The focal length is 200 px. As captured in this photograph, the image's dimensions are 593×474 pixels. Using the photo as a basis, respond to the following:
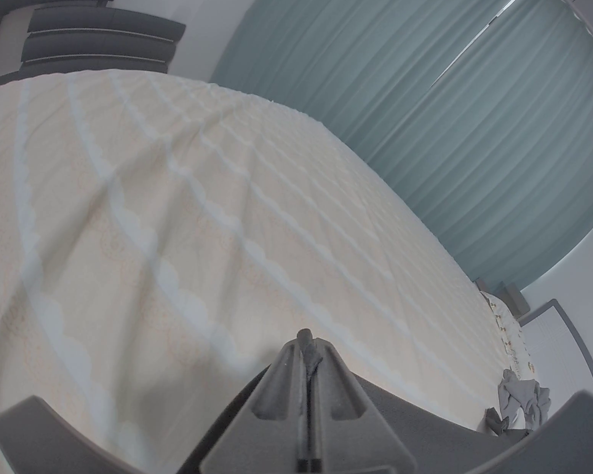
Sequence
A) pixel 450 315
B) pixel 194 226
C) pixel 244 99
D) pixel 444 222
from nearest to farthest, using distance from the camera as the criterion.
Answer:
1. pixel 194 226
2. pixel 450 315
3. pixel 244 99
4. pixel 444 222

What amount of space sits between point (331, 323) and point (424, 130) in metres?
1.379

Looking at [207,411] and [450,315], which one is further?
[450,315]

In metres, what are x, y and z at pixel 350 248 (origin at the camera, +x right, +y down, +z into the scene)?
(0.077, 0.017, 0.280)

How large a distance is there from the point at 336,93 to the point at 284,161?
122.5 cm

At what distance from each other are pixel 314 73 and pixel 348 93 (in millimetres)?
304

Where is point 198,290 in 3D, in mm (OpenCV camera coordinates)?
(-66, 36, 124)

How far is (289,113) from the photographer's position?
692mm

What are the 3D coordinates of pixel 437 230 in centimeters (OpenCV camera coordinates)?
(99.6, -5.2, 120.8)

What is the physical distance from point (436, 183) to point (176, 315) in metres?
1.470

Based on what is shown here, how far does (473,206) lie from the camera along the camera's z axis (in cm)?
103.9

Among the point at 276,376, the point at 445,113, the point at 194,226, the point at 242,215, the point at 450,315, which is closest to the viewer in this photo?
the point at 276,376

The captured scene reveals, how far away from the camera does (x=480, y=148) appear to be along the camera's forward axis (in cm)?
88.5

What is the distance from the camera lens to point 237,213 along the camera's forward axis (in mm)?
192

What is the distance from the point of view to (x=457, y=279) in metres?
0.679

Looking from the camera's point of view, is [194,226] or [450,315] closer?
[194,226]

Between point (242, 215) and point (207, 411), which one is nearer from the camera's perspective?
point (207, 411)

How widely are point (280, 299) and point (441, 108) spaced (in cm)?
145.9

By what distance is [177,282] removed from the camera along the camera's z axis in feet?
0.387

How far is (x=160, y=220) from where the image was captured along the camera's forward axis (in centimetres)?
13.6

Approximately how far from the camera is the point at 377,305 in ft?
0.754

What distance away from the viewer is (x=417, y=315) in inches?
10.78

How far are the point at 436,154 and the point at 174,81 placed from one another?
137.8 centimetres
